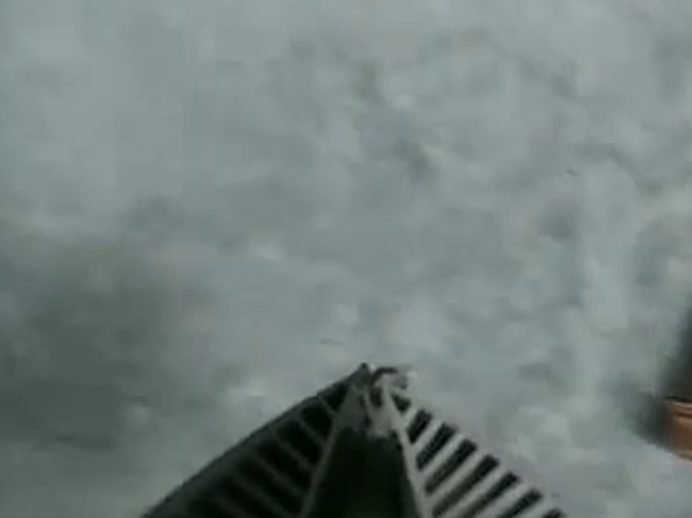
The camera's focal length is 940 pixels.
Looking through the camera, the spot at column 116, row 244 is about twenty-four centimetres away.
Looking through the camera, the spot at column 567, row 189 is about twenty-two centimetres away.
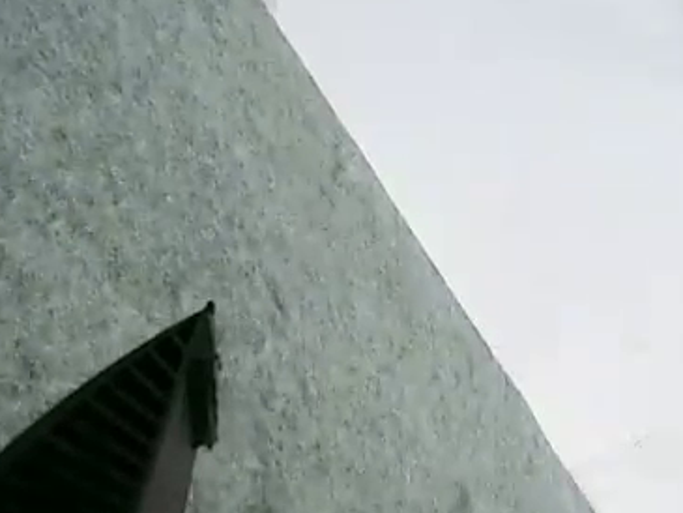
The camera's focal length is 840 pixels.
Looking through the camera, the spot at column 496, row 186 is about fifty centimetres away.
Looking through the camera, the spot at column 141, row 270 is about twenty-eight centimetres away.
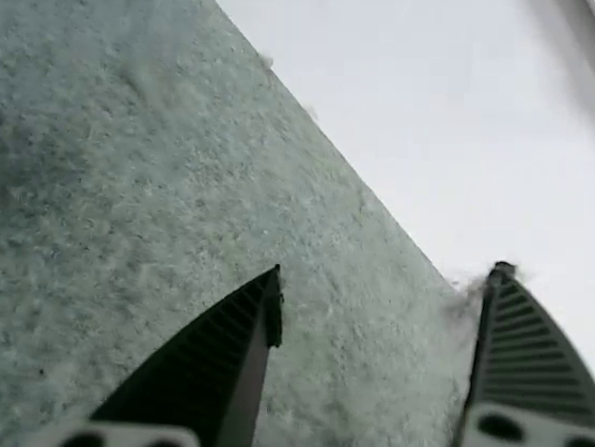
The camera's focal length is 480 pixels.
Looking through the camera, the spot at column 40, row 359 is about eighteen centimetres away.
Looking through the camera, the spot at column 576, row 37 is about thirty-seven centimetres away.
